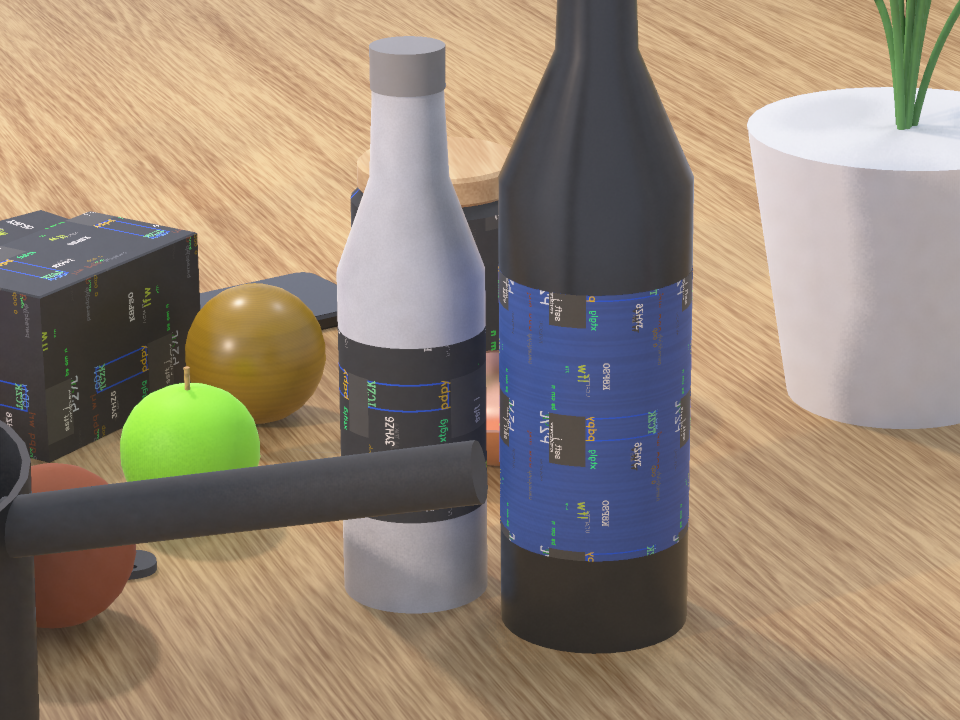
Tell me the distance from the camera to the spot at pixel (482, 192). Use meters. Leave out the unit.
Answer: 1.49
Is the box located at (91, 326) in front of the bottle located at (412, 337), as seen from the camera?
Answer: no
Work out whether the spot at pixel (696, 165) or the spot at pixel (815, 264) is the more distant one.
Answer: spot at pixel (696, 165)
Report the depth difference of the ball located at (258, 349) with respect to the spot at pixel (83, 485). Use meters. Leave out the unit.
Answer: 0.20
